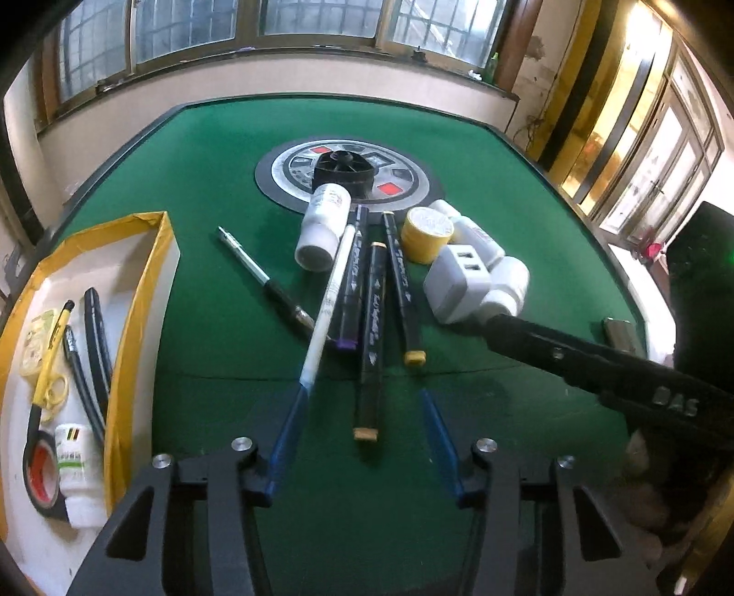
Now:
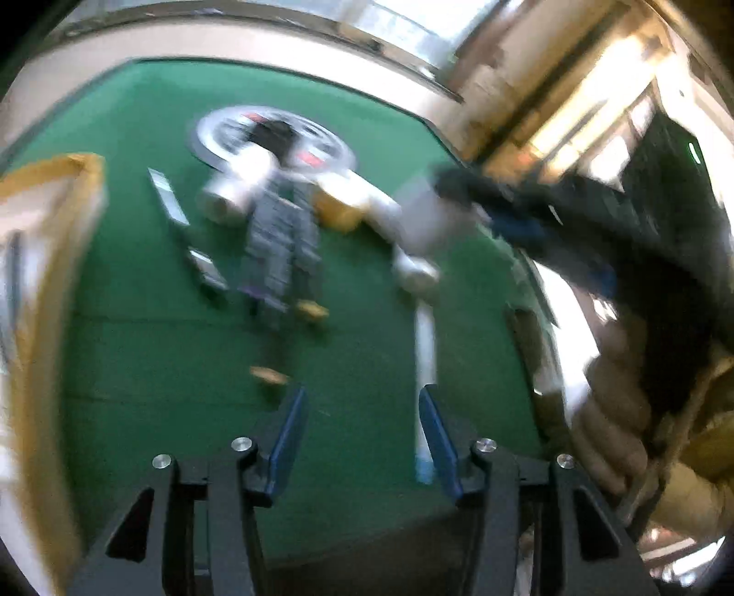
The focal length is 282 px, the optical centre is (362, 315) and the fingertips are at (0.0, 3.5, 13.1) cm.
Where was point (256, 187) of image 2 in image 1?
[336, 227]
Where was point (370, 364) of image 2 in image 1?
[473, 404]
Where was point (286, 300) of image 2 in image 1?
[380, 346]
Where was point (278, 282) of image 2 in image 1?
[369, 327]
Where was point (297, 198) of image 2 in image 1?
[380, 233]
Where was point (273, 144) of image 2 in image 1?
[346, 177]
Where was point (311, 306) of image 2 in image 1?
[407, 350]
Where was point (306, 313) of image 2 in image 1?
[402, 358]
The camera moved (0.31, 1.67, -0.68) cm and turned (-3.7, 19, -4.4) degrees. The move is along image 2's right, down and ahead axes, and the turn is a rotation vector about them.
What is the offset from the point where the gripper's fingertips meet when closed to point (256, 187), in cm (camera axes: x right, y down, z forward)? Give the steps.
In image 1: (336, 227)
Lens distortion: too large to triangulate
Depth by eye ≈ 19.7 cm
Right of the camera ≈ -8.4 cm
Down from the camera ≈ -10.1 cm
Offset = (right, down, depth) − fingertips = (-8.4, -10.1, 19.7) − (0.0, 3.5, 13.1) = (-8.4, -13.6, 6.6) cm
Between the fingers? no
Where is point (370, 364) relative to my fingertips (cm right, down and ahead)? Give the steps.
In image 1: (473, 404)
Lens distortion: too large to triangulate
Depth by eye ≈ 19.1 cm
Right of the camera = (x − centre x) × depth ÷ focal length = (370 − 362) × 19.1 ÷ 282 = 0.5 cm
Down from the camera = (y − centre y) × depth ÷ focal length = (364 − 315) × 19.1 ÷ 282 = 3.3 cm
Offset = (right, down, depth) − fingertips = (0.5, 3.3, 19.1) − (0.0, 3.5, 13.1) = (0.5, -0.2, 6.0) cm
Between the fingers? no
